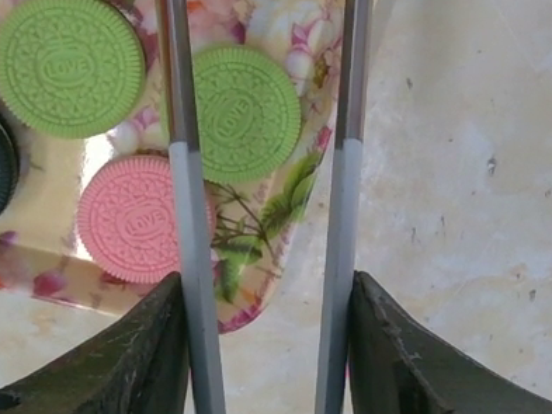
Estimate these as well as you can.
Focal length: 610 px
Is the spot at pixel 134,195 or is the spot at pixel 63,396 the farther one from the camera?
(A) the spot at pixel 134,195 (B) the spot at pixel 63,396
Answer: (A) the spot at pixel 134,195
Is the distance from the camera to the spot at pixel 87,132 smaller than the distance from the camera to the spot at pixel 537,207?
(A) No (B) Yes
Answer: (B) Yes
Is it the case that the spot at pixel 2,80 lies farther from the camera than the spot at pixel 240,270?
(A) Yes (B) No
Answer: (B) No
